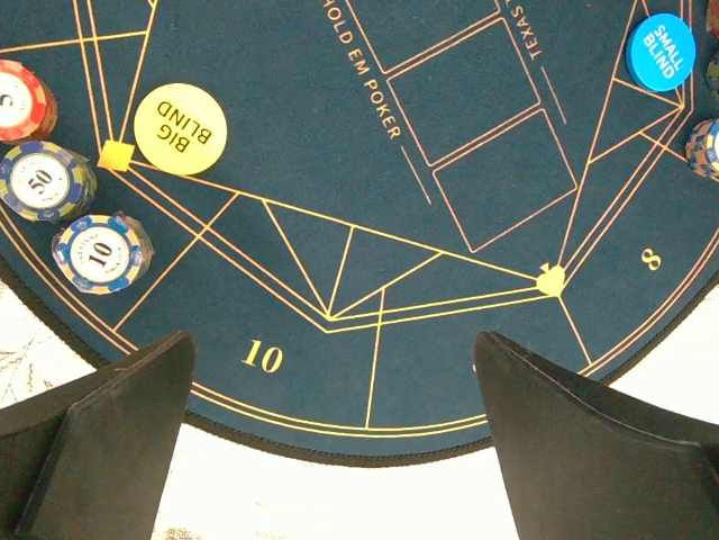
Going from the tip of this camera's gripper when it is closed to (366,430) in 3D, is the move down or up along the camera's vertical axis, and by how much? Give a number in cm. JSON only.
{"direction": "down", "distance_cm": 8.5}

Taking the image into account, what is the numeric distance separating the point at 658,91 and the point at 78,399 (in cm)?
38.8

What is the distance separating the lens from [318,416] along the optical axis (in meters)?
0.31

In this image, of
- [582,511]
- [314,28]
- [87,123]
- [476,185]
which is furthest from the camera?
[476,185]

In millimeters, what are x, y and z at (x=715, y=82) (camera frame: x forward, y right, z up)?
(344, 248, 131)

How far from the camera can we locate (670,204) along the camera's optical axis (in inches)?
13.82

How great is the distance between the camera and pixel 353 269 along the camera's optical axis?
0.30 metres

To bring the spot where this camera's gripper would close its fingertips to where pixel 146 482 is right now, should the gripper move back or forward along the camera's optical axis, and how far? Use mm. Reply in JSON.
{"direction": "back", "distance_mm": 40}

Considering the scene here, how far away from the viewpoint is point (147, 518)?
0.361 ft

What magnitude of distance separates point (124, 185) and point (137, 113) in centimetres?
4.1

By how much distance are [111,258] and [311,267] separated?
11.3 centimetres

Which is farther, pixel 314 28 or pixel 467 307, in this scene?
pixel 467 307

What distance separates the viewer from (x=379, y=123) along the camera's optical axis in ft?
0.98

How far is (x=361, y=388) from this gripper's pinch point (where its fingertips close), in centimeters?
17.5

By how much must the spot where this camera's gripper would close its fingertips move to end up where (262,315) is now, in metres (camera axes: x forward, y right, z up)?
(0.147, -0.053, -0.008)

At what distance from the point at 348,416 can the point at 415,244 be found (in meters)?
0.12

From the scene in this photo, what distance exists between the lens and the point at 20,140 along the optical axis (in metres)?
0.25

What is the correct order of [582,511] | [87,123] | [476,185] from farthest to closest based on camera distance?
[476,185], [87,123], [582,511]

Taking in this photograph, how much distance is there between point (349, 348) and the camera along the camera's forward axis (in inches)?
12.19

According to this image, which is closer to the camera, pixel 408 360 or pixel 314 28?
pixel 314 28

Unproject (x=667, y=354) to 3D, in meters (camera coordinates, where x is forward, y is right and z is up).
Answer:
(0.369, 0.233, -0.064)

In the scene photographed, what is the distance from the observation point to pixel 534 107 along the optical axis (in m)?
0.32

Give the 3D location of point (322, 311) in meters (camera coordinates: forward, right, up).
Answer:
(0.303, -0.023, -0.026)

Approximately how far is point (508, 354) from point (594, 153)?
0.872ft

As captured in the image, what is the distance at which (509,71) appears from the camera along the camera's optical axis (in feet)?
1.03

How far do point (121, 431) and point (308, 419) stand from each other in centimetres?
22.2

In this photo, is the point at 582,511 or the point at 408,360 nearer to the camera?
the point at 582,511
